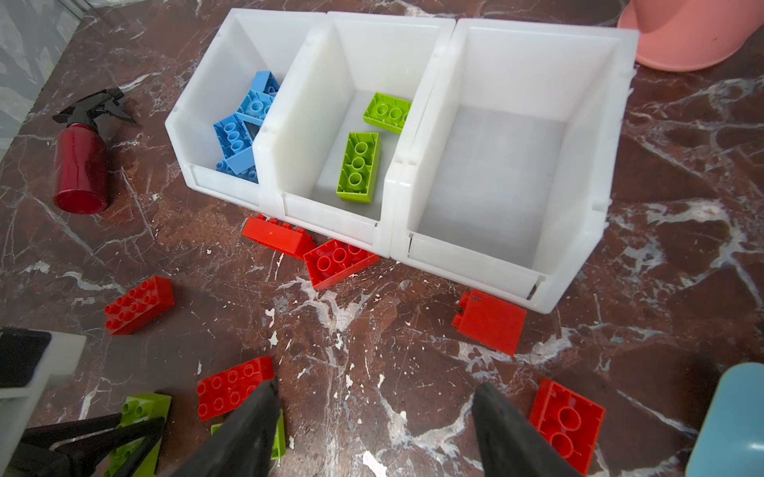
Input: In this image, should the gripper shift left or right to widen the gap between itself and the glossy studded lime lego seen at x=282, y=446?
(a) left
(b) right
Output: b
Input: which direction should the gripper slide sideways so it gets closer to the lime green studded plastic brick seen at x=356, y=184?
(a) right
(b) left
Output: b
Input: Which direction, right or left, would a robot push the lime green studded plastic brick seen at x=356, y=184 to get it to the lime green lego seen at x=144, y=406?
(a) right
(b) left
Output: b
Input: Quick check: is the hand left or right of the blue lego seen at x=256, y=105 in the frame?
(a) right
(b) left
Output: a
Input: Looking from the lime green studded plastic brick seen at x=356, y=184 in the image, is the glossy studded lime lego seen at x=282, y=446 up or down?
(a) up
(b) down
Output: b
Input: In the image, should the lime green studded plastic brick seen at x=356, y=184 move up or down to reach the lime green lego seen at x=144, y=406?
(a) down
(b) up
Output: a
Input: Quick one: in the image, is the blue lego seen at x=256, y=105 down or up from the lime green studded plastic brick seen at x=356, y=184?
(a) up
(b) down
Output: a
